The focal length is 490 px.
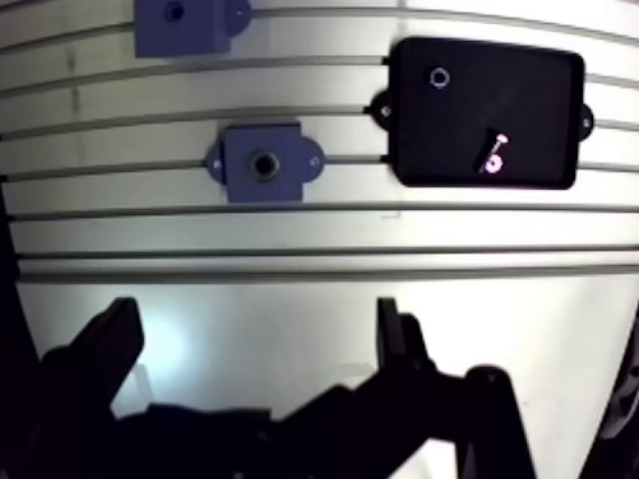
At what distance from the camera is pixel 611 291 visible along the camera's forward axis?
20.69 inches

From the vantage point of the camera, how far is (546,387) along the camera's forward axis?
577mm

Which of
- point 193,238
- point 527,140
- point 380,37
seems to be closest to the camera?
point 380,37

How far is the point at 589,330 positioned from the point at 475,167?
10.66 inches

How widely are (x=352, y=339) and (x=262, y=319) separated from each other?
4.18 inches

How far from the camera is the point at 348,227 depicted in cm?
51.5

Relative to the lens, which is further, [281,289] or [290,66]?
[281,289]

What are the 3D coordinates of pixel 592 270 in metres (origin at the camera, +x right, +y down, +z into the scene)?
(0.329, 0.036, 0.525)

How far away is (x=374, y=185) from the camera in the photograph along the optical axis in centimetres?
49.8

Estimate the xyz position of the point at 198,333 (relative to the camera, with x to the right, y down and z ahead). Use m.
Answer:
(-0.141, 0.108, 0.550)

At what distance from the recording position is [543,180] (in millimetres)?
488

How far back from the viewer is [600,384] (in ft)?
1.890

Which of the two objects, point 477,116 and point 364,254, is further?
point 364,254

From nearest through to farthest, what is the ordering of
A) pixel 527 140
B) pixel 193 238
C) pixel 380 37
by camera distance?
pixel 380 37, pixel 527 140, pixel 193 238

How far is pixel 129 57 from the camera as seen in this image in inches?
17.76

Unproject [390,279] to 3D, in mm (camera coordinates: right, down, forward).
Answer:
(78, 44, 530)

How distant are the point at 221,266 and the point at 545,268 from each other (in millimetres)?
372

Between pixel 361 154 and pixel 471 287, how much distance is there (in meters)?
0.191

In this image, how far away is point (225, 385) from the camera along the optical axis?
22.66 inches

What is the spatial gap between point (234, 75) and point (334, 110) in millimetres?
107

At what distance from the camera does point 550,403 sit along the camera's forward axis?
23.11 inches

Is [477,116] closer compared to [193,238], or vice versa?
[477,116]

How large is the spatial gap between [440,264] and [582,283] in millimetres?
182
